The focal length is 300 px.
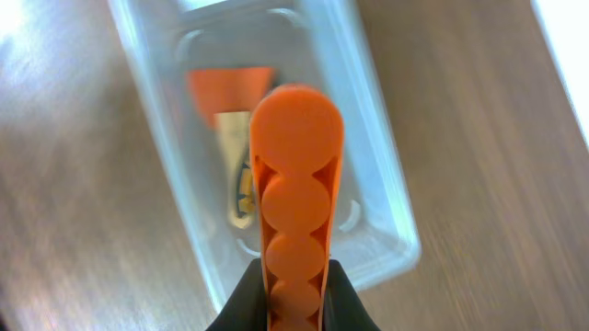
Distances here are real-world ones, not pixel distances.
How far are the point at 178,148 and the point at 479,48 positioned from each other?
1.296 feet

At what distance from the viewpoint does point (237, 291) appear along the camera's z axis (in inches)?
2.78

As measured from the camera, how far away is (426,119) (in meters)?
0.37

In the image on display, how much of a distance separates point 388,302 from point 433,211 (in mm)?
126

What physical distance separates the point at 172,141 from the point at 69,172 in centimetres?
12.1

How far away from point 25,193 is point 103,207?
0.09m

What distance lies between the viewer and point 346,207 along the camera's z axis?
362 millimetres

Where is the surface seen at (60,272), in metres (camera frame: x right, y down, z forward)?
(-0.262, 0.123, 0.335)

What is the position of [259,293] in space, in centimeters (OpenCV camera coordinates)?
(-0.8, 3.1, 7.1)

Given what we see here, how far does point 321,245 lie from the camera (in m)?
0.07

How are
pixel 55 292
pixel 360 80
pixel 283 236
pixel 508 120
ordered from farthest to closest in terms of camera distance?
pixel 508 120, pixel 55 292, pixel 360 80, pixel 283 236

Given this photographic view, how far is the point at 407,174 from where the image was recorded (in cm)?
36.9

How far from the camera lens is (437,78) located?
37.3 centimetres

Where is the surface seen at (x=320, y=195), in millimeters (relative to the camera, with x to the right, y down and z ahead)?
(6, 7, 66)

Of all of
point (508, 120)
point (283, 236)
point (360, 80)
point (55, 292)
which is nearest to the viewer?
point (283, 236)

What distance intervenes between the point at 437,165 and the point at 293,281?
1.149ft

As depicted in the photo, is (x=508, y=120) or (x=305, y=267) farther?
(x=508, y=120)

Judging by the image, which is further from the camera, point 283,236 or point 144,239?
point 144,239

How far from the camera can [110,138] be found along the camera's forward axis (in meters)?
0.34

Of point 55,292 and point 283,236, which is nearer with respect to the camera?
point 283,236

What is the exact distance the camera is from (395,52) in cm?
36.9

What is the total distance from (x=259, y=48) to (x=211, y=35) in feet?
0.19

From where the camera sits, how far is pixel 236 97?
1.123 feet
